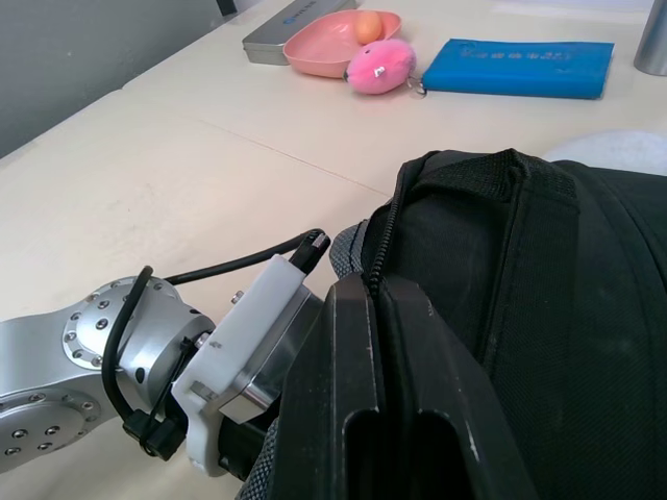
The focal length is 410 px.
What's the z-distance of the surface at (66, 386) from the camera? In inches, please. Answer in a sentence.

The surface at (66, 386) sits about 7.0 inches away.

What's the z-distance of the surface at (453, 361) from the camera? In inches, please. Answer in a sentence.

The surface at (453, 361) sits about 2.5 inches away.

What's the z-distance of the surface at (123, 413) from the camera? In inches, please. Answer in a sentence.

The surface at (123, 413) sits about 7.1 inches away.

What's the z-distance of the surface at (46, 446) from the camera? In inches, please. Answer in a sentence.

The surface at (46, 446) sits about 7.6 inches away.

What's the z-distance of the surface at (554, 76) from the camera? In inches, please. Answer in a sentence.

The surface at (554, 76) sits about 15.7 inches away.

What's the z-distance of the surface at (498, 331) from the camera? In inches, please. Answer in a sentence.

The surface at (498, 331) sits about 3.8 inches away.

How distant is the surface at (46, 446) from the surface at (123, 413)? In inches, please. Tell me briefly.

Just about 2.0 inches.

